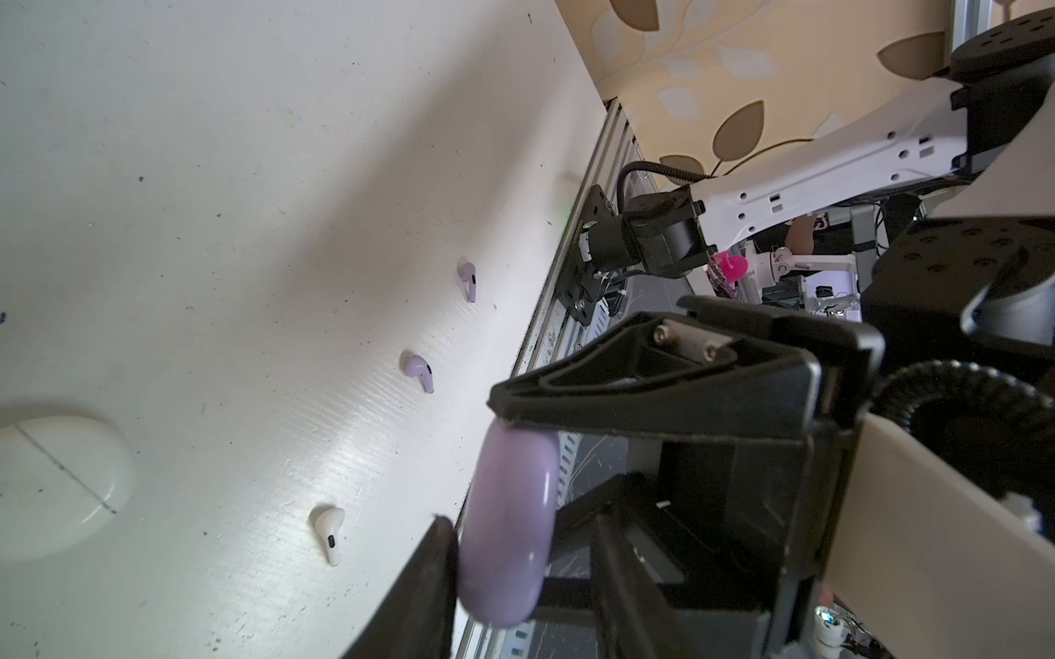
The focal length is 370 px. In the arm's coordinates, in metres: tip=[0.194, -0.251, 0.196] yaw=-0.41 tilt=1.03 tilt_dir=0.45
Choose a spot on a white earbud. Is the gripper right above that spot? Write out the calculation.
White earbud: at (327, 523)
Spot straight below the gripper: (287, 478)
Error right in the image ≈ 0.023 m
Error up in the image ≈ -0.025 m
Image right, in the arm's axes = (cos(yaw), sin(yaw)) = (cos(-0.41), sin(-0.41)) = (0.917, -0.399)
Image up, in the arm's axes = (-sin(yaw), cos(yaw)) = (0.399, 0.917)
Move = error right × image right + error up × image up = 0.023 × (0.917, -0.399) + (-0.025) × (0.399, 0.917) = (0.011, -0.032) m
Target = tip + move = (0.194, -0.251) + (0.011, -0.032) = (0.205, -0.283) m
Distance to move = √(0.011² + (-0.032)²) = 0.034 m
Lined up (within 0.02 m)? 0.034 ≥ 0.02, so no
